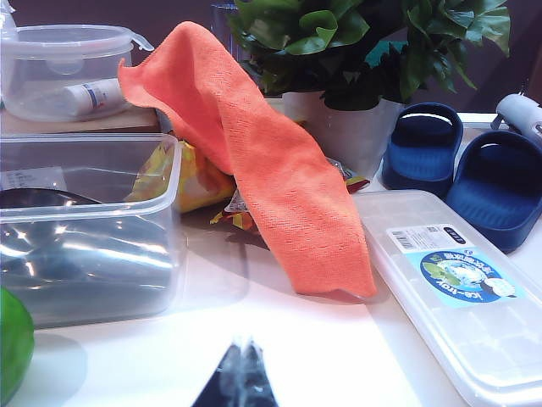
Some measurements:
(1) Do you have the lidded ice tray in sight? (yes/no)
Solution: Yes
(2) Do you see an orange cloth anywhere? (yes/no)
Solution: Yes
(3) At which pixel can you see the potted plant, and how far away, in centimetres? Answer 'unknown' if you can't see it.
Solution: x=356, y=51, 35.0 cm
(4) Is the spot at pixel x=517, y=241 nearer to the camera than the box wall located at x=102, y=209, or the other way round? Answer 'unknown' if you can't see it.
Solution: The box wall located at x=102, y=209
